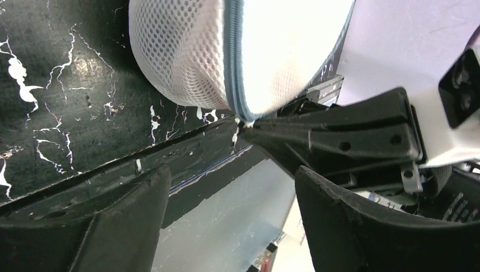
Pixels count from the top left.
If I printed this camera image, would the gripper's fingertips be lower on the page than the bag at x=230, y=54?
Yes
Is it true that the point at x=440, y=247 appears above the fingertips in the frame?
No
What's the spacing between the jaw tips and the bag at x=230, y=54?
Around 0.066 meters
